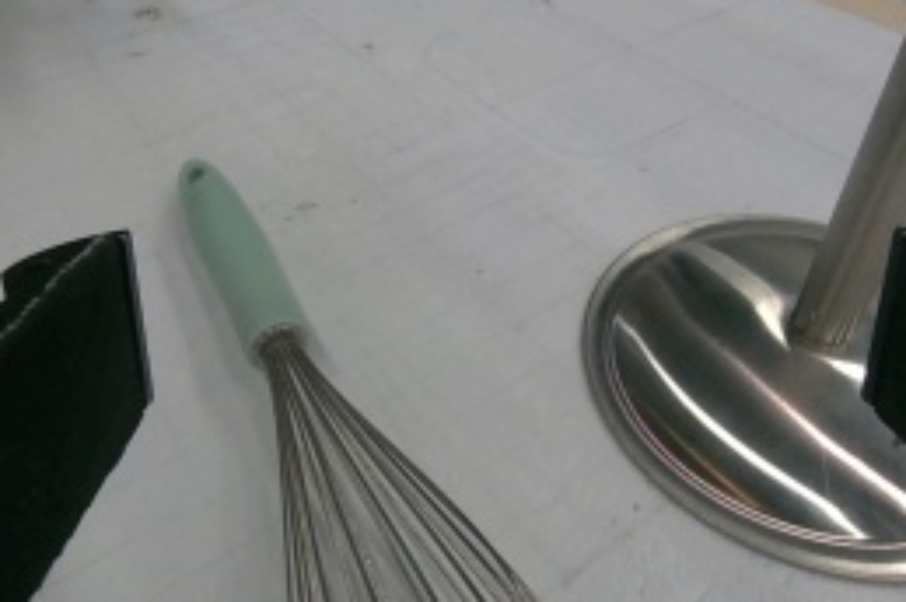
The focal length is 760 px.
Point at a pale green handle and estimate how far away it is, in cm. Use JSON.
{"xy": [246, 271], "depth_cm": 26.2}
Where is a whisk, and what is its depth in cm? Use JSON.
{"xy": [400, 575], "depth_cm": 20.4}
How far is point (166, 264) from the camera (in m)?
0.302
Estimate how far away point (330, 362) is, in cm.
26.0
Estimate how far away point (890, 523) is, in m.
0.200
